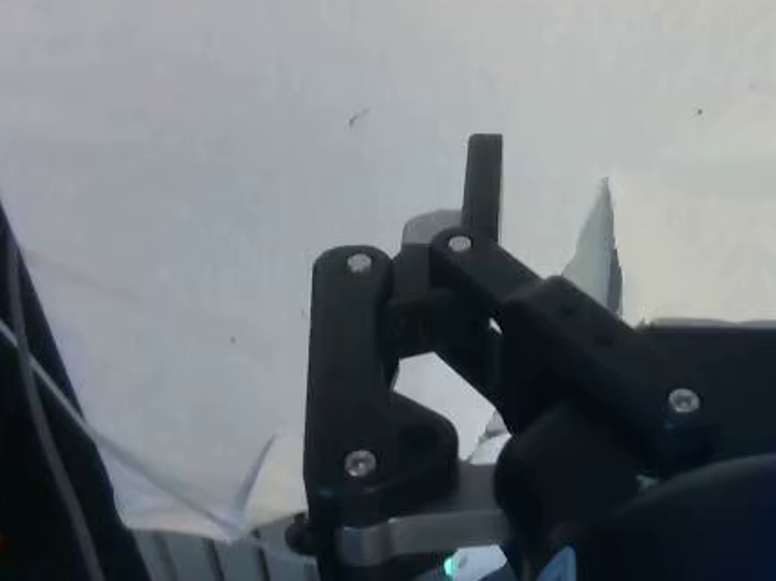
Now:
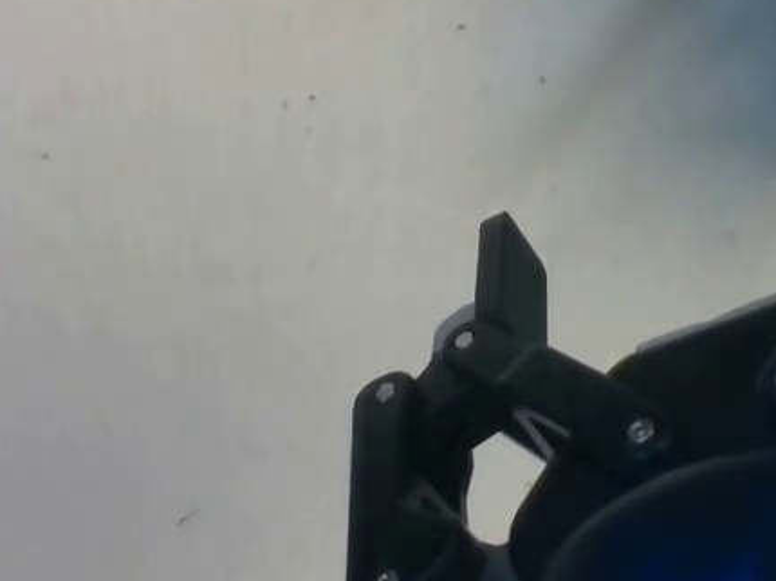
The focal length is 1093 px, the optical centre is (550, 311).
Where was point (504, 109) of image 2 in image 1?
out of view
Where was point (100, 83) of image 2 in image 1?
out of view
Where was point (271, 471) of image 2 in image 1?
[436, 78]
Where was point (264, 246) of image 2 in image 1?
out of view
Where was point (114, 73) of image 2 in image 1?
out of view
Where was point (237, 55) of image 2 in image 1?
out of view
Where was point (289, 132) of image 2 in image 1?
out of view
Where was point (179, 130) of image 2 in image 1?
out of view
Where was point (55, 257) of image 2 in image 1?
out of view
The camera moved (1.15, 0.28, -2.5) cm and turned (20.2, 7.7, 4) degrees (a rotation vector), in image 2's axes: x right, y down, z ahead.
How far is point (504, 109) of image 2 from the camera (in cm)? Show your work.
In image 1: out of view, so can't triangulate
Depth by eye ≈ 56.8 cm
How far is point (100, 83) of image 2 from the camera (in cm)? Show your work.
In image 1: out of view, so can't triangulate
Depth by eye ≈ 53.3 cm
